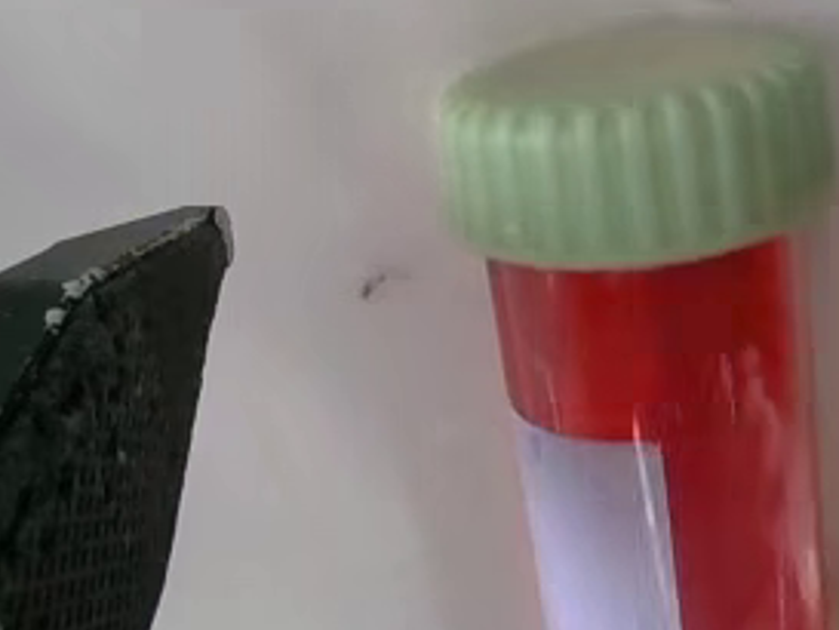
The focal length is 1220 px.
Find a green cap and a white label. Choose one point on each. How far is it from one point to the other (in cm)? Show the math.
Green cap: at (640, 142), depth ≈ 9.8 cm
White label: at (600, 523), depth ≈ 11.0 cm
Gap across the image ≈ 3.4 cm
Depth gap = 11.0 - 9.8 = 1.2 cm
Total distance = √(gap across the image² + depth gap²) = √(3.4² + 1.2²) = 3.6 cm
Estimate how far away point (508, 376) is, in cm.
11.4
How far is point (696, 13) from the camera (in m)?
0.119
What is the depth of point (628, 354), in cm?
10.4
